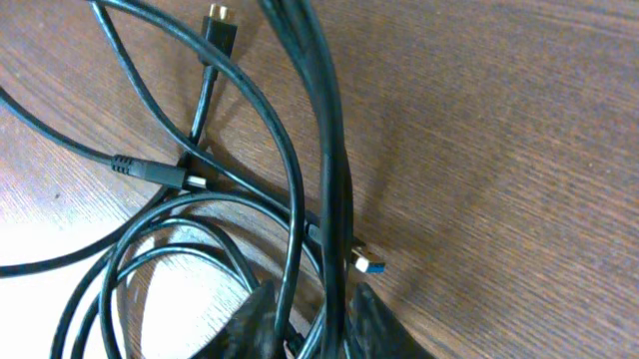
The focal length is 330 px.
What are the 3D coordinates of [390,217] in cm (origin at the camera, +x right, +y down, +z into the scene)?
(3.1, 1.6, 13.4)

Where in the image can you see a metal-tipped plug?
(220,23)

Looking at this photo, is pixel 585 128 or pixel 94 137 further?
pixel 94 137

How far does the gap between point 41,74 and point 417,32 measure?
0.955 feet

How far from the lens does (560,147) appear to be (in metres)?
0.12

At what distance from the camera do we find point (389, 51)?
0.496ft

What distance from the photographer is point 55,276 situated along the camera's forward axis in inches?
7.84

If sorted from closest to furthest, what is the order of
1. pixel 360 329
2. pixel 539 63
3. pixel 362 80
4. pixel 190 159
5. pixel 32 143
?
pixel 360 329
pixel 539 63
pixel 362 80
pixel 190 159
pixel 32 143

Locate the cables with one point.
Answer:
(330,150)

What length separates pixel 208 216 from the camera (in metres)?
0.17

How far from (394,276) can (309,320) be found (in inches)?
1.61

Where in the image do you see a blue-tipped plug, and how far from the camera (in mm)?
[367, 264], 121 mm

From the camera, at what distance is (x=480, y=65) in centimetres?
13.5

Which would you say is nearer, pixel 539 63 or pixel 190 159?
pixel 539 63

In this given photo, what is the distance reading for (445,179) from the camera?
5.09 inches

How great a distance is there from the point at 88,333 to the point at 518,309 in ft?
0.69

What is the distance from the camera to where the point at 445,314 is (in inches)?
4.66

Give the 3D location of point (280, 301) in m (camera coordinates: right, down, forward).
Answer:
(-0.014, 0.046, 0.120)

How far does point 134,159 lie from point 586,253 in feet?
0.67

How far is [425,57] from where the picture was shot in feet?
0.47
